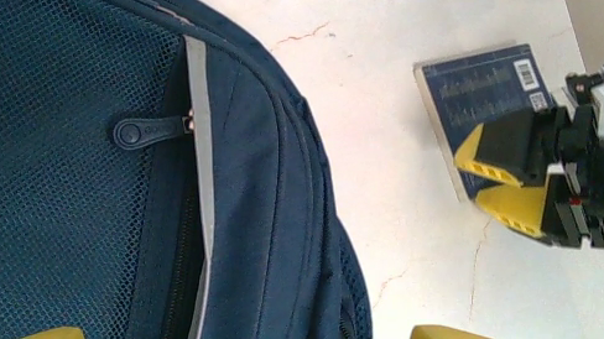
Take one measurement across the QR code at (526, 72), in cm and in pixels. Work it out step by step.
Actual size ≈ 3.5 cm
Edge pixels: (521, 59), (532, 89)
Size in the image = √((532 - 521)² + (89 - 59)²) = 32 px
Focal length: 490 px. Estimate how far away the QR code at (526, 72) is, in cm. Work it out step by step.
Depth = focal length × actual size / size in the image = 490 × 3.5 / 32 = 53.6 cm
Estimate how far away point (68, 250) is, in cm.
18.2
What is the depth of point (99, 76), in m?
0.190
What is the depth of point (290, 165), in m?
0.243
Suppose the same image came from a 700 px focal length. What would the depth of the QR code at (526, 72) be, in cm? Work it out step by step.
Depth = focal length × actual size / size in the image = 700 × 3.5 / 32 = 76.6 cm
